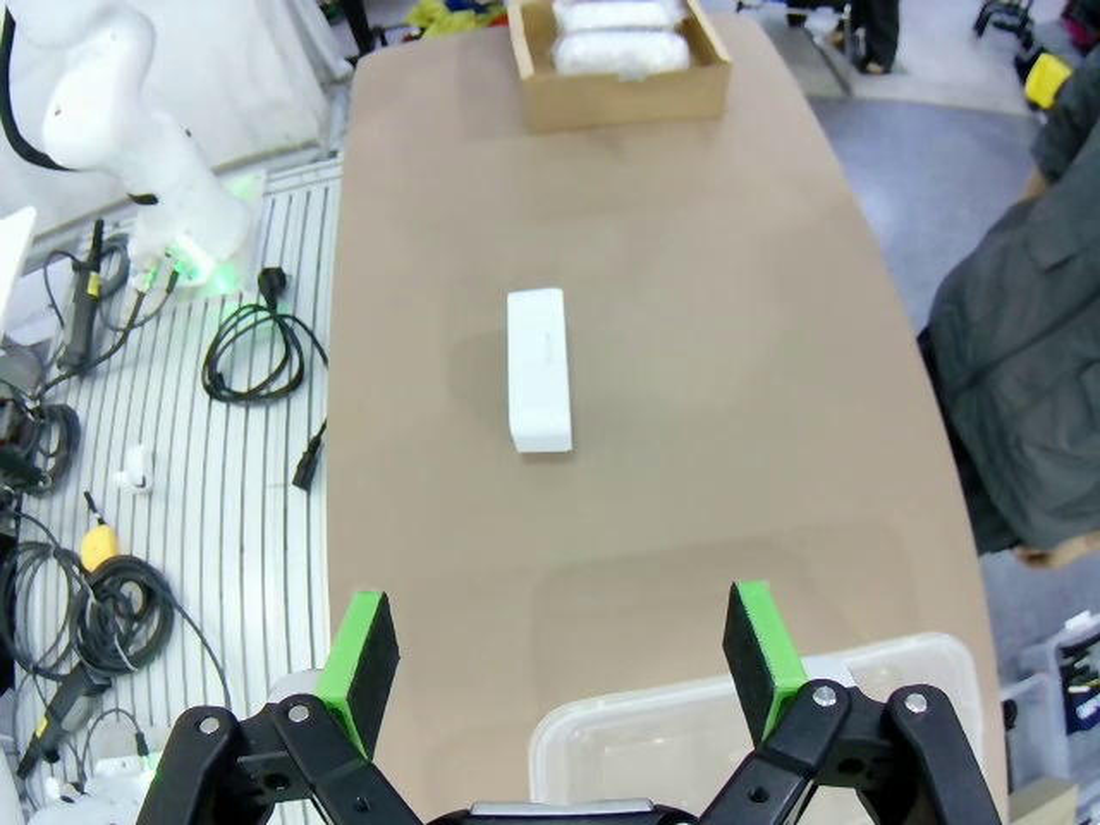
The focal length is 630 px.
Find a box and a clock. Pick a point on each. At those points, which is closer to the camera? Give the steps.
Box: at (619, 95), depth ~ 64.9 cm
Clock: at (537, 368), depth ~ 50.4 cm
Comparison: 50.4 < 64.9
Closer: clock
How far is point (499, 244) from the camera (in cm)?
63.8
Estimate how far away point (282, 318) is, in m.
0.75
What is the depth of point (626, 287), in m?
0.61
